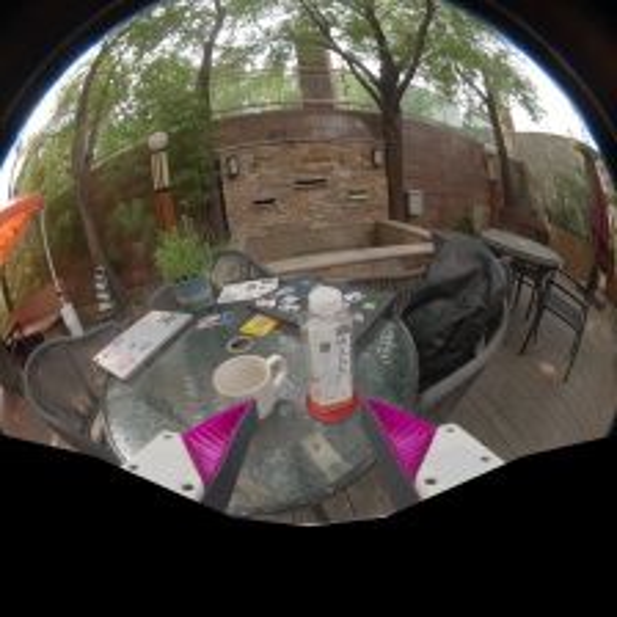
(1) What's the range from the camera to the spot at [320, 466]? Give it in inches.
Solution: Close to 10.1 inches.
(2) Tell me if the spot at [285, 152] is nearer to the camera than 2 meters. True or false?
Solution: false
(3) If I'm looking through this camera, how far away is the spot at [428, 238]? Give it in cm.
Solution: It's about 261.1 centimeters away.
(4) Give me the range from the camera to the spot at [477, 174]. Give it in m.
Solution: It's 3.784 meters away.
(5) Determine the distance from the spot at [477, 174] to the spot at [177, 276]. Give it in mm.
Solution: Around 6014 millimeters.
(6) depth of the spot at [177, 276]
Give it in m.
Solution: It's about 0.728 meters away.
